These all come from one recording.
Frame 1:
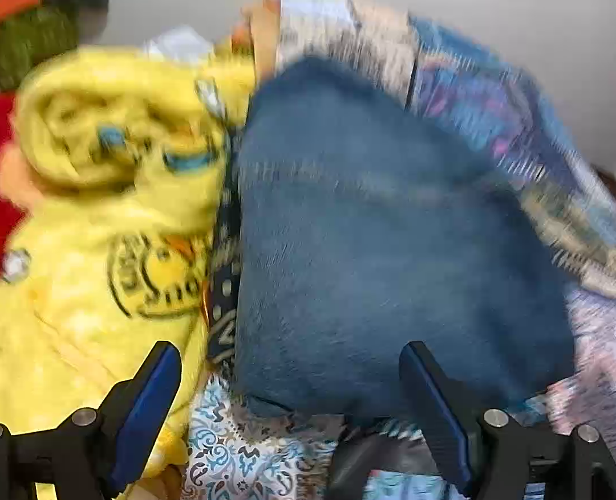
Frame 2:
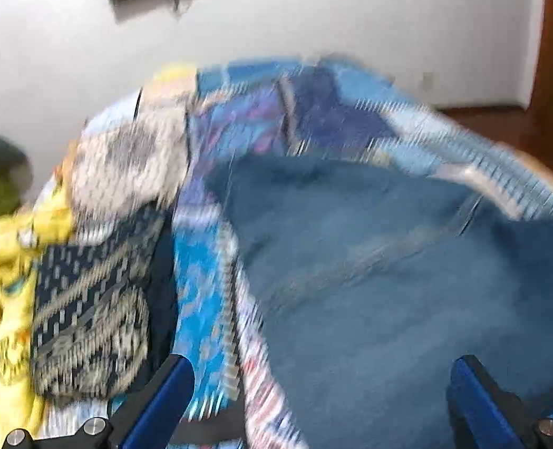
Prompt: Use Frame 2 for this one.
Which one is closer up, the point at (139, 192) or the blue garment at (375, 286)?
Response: blue garment at (375, 286)

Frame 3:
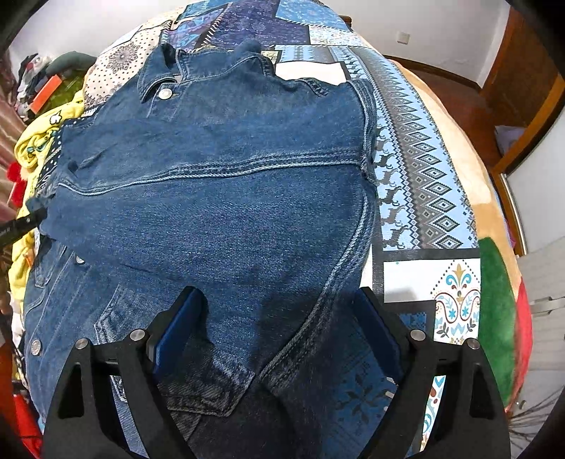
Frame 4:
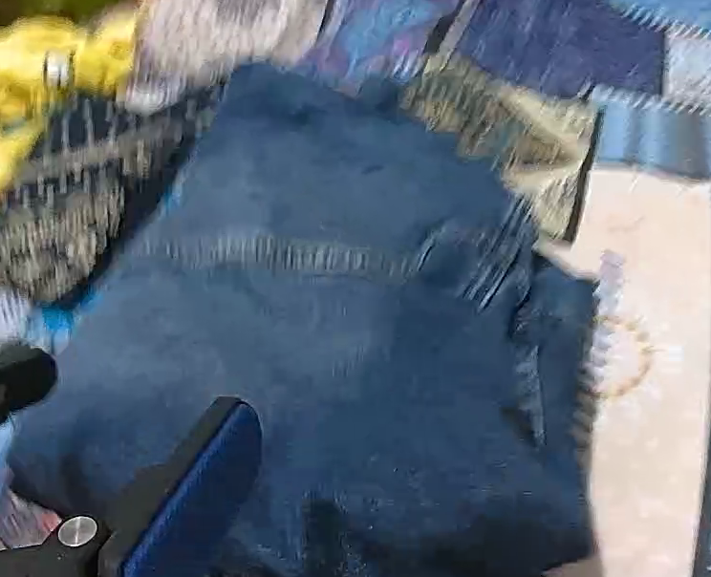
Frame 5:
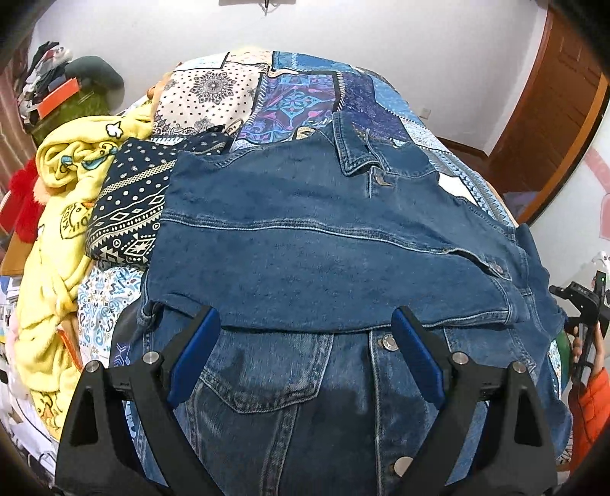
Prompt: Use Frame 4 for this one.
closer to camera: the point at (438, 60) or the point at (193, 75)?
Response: point at (438, 60)

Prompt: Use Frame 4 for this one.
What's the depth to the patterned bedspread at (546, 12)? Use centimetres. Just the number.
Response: 53

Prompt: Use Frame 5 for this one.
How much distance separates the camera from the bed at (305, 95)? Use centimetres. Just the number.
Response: 45

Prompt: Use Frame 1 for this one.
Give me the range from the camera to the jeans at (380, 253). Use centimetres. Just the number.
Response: 19

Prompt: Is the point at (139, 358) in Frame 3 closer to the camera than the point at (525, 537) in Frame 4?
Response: yes

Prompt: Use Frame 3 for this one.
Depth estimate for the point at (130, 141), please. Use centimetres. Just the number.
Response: 18

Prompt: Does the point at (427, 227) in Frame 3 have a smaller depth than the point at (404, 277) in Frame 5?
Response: yes

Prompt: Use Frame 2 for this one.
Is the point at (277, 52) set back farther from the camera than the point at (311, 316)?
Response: yes

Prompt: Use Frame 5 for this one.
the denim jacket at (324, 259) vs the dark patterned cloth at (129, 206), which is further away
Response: dark patterned cloth

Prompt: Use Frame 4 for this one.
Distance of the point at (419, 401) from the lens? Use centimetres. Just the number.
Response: 21

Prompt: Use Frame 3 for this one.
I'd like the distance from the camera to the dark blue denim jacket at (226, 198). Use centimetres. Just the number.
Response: 13

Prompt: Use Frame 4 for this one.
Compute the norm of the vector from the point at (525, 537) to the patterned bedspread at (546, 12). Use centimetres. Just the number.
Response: 52

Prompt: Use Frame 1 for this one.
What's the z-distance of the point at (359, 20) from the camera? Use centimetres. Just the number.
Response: 49

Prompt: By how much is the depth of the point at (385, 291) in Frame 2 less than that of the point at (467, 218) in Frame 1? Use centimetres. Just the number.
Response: 4

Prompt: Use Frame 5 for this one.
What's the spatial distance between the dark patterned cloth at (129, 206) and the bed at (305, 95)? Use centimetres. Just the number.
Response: 43

